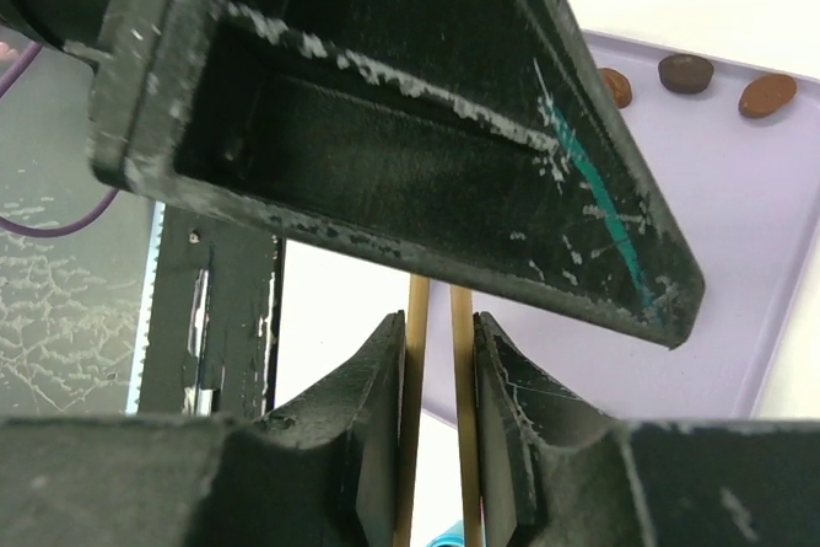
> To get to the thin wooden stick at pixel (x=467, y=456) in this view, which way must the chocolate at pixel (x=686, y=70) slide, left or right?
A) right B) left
B) left
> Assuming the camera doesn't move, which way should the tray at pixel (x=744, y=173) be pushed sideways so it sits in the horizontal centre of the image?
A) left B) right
A) left
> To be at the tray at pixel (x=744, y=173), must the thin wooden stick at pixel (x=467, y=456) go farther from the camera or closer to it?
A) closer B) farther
B) farther
